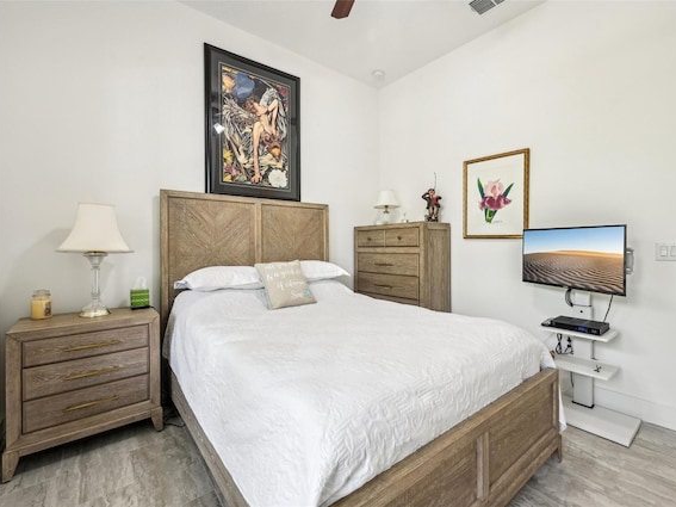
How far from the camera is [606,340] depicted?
200cm

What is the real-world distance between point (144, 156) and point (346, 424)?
7.92 feet

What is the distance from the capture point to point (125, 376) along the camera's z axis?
1909 millimetres

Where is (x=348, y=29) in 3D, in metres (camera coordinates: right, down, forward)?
(0.09, -1.93, 2.85)

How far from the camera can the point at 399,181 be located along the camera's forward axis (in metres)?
3.72

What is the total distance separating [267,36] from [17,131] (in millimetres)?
2029

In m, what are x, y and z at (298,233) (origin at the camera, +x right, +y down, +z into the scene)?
(-0.38, -0.19, 3.15)

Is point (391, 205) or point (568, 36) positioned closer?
point (568, 36)

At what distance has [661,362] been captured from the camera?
2100 mm

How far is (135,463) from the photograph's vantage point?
172 centimetres

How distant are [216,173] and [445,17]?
2278mm

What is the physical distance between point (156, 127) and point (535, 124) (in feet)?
9.65

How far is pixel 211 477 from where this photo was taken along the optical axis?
63.5 inches

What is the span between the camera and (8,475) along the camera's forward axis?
1.57m

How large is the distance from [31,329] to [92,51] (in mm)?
1844

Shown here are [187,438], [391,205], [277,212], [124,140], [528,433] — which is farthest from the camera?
[391,205]

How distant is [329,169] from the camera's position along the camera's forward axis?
11.6 feet

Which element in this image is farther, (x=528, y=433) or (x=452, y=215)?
(x=452, y=215)

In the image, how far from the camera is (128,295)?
234cm

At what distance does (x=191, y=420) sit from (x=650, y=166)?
3.14 meters

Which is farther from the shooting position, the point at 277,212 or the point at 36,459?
the point at 277,212

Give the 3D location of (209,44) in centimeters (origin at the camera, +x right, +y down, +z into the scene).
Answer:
(-105, -170, 270)

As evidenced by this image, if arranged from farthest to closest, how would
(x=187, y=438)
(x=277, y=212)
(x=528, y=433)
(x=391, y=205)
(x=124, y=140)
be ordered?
(x=391, y=205) > (x=277, y=212) > (x=124, y=140) > (x=187, y=438) > (x=528, y=433)
